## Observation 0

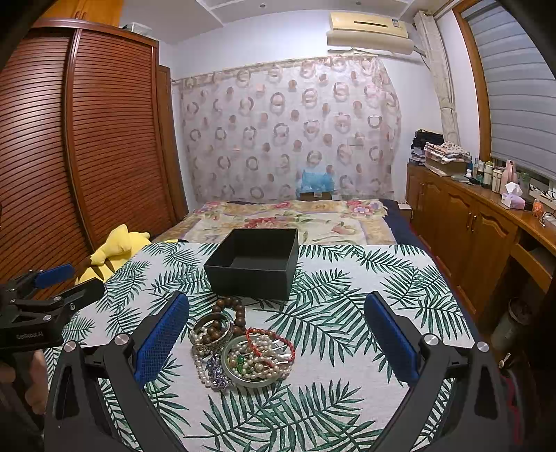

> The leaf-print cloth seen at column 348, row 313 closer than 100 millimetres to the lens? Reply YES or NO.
NO.
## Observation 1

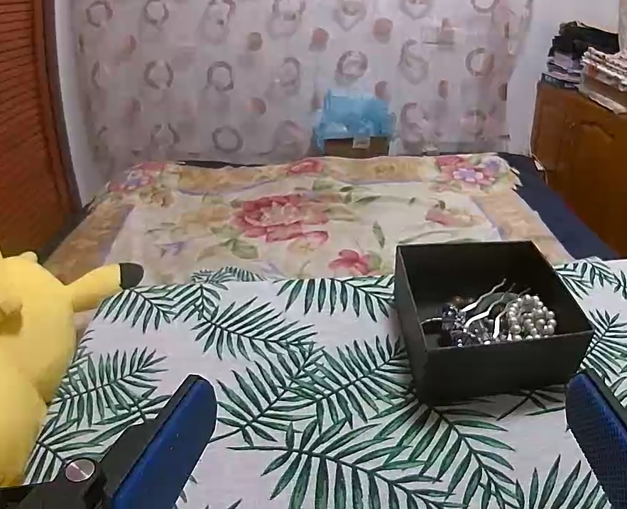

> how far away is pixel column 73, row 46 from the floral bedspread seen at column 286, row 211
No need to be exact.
About 1621 millimetres, straight-line.
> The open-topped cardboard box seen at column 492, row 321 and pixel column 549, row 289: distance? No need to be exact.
The distance is about 64 millimetres.
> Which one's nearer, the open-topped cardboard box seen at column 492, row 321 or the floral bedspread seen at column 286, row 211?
That's the open-topped cardboard box.
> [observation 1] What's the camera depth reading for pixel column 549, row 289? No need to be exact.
The depth is 325 millimetres.
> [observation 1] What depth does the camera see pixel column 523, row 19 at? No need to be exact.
Around 1777 millimetres.
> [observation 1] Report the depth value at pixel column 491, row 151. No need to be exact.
It's about 2099 millimetres away.
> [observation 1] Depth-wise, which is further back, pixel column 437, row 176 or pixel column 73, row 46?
Probably pixel column 73, row 46.
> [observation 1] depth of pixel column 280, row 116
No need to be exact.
I'd say 2068 millimetres.
